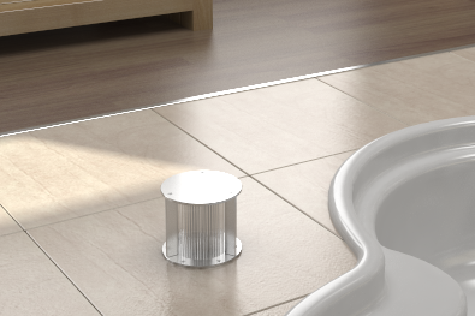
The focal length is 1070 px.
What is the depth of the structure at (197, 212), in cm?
200.9
